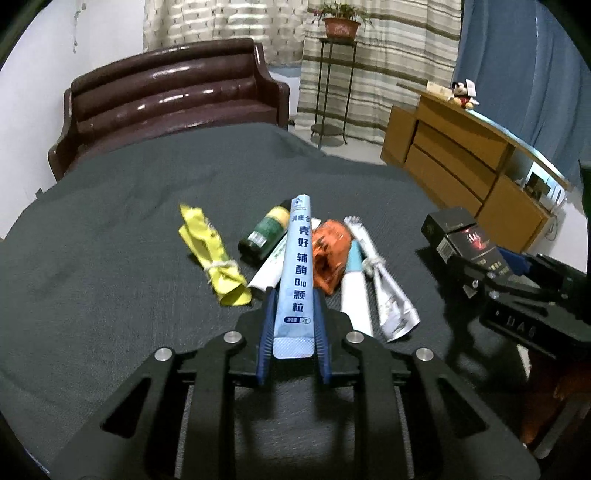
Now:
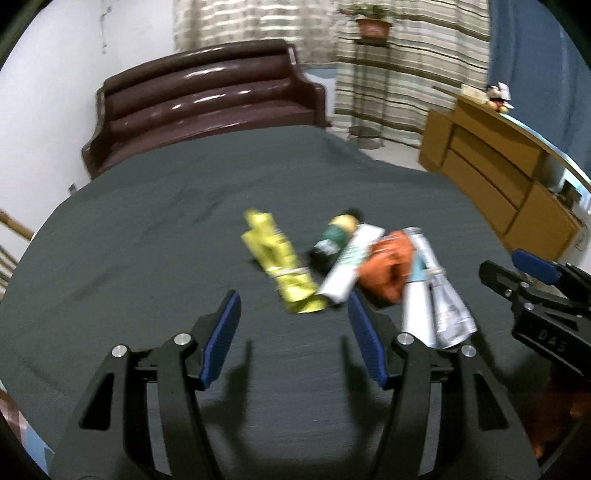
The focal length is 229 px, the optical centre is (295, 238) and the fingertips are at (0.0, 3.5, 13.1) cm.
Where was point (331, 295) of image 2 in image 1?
[261, 287]
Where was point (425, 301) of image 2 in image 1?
[365, 292]
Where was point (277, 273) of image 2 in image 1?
[209, 266]
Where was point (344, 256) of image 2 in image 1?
[277, 248]
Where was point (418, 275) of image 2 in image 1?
[356, 265]
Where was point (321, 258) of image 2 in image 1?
[251, 250]
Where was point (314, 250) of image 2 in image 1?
[244, 242]
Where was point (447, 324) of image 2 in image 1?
[389, 316]
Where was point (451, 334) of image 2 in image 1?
[394, 326]
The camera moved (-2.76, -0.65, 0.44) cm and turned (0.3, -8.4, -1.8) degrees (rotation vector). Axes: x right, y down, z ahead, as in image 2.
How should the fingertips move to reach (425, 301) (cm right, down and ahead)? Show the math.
Same point in image 1: (365, 292)
Lens distortion: too large to triangulate
Depth ≈ 14.7 cm
Right of the camera ≈ 9.7 cm
Down from the camera ≈ 4.7 cm
Offset = (right, down, depth) − fingertips = (9.7, 4.7, 14.7) − (0.0, 3.5, 13.1) = (9.7, 1.2, 1.6) cm
Between the fingers? no
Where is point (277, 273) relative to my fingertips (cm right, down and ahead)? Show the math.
Same point in image 1: (209, 266)
Lens distortion: too large to triangulate
Depth ≈ 17.0 cm
Right of the camera = (x − centre x) × depth / focal length = (277 − 295) × 17.0 / 229 = -1.3 cm
Down from the camera = (y − centre y) × depth / focal length = (273 − 238) × 17.0 / 229 = 2.6 cm
Offset = (right, down, depth) − fingertips = (-1.3, 2.6, 17.0) − (0.0, 3.5, 13.1) = (-1.3, -0.9, 3.9) cm
Between the fingers? no
